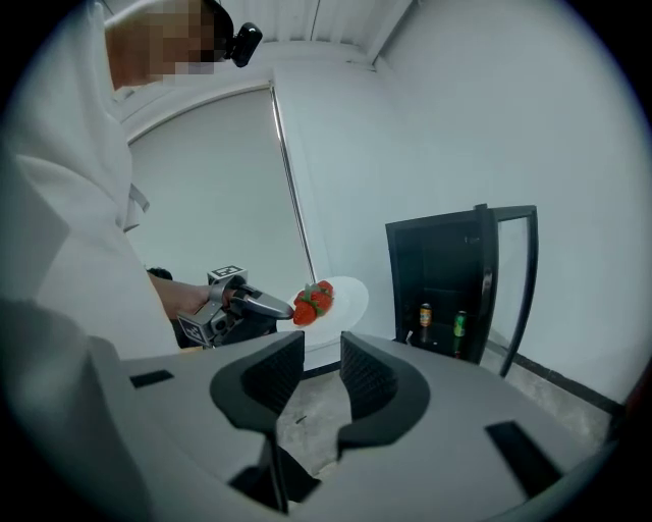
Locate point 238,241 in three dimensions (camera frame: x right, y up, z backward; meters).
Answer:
(-0.647, 0.134, -1.051)

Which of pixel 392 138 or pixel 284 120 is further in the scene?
pixel 392 138

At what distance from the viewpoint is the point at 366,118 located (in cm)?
95.2

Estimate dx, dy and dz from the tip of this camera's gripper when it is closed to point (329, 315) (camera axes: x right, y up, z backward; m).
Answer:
(0.012, -0.032, -0.117)

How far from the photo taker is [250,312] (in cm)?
23.5

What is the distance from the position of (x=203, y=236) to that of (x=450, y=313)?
1.70 meters

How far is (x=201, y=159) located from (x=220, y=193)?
37.0 cm

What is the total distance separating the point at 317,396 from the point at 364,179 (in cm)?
156.3

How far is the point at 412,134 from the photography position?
3.300 feet

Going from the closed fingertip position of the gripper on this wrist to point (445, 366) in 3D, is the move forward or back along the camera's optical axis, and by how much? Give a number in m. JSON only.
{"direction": "back", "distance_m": 0.055}

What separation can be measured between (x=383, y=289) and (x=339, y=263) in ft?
1.33

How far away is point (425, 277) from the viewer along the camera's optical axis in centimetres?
78.0

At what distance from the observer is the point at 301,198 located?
91.8cm

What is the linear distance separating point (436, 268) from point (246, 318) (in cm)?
86.6

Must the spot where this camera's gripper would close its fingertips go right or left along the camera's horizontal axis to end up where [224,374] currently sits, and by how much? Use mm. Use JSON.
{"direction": "left", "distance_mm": 36}

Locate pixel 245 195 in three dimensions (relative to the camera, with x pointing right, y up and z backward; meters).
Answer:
(-0.606, 0.479, -1.027)

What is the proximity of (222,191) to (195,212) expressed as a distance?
0.28 meters

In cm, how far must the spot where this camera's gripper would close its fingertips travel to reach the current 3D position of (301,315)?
11.9

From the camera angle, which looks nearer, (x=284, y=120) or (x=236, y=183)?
(x=284, y=120)

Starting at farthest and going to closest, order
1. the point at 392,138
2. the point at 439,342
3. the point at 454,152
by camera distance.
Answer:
the point at 392,138 > the point at 454,152 > the point at 439,342

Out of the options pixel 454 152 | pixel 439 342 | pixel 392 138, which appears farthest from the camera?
pixel 392 138

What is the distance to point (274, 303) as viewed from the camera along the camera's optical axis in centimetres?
23.9

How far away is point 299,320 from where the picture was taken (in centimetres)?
21.5

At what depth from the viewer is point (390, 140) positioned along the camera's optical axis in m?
1.00

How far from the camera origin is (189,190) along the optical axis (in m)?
0.92

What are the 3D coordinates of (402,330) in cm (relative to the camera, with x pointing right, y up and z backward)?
(38.3, -35.7, -68.1)

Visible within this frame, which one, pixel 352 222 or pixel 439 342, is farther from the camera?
pixel 352 222
